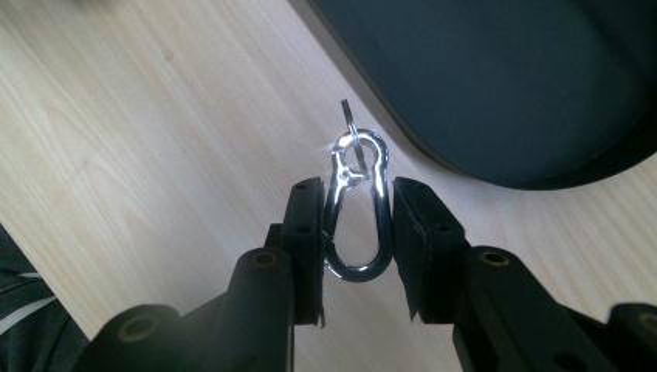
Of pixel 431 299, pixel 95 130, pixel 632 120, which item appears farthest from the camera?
pixel 95 130

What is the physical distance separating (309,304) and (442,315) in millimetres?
31

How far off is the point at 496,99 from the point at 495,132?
0.057 ft

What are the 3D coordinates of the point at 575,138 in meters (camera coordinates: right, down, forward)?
(0.133, -0.026, 0.178)

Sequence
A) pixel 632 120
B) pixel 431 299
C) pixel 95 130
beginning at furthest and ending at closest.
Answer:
pixel 95 130
pixel 632 120
pixel 431 299

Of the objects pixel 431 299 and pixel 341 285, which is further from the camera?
pixel 341 285

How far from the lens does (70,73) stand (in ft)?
0.65

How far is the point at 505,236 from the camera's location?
188 mm

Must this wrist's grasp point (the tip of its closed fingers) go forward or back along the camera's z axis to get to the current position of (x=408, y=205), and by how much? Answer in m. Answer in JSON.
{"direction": "back", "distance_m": 0.025}

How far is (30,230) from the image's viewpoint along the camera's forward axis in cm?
20.8

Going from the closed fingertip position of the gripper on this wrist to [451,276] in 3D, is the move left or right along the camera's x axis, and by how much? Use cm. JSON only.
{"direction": "right", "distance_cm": 1.9}

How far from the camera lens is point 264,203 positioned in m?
0.20

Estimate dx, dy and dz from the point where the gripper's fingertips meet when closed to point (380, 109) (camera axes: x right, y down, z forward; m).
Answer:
(0.020, -0.051, 0.074)

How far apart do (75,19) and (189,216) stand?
5.20 inches

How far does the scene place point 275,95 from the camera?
19.0 cm

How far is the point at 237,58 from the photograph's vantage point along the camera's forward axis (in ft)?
0.62

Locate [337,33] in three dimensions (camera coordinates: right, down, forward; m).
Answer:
(0.005, -0.083, 0.181)

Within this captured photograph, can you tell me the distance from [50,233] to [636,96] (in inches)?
13.50

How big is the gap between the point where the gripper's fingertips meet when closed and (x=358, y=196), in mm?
80

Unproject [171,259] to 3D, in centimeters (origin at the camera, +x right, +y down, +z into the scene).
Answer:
(-9.4, 4.4, 20.3)

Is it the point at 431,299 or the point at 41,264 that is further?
the point at 41,264

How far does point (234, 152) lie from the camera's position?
19.5cm

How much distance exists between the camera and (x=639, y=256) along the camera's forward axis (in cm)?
18.4

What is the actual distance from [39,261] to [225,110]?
153 millimetres

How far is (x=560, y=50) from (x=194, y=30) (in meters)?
0.20

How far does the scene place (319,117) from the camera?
0.19 metres

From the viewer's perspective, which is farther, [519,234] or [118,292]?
[118,292]
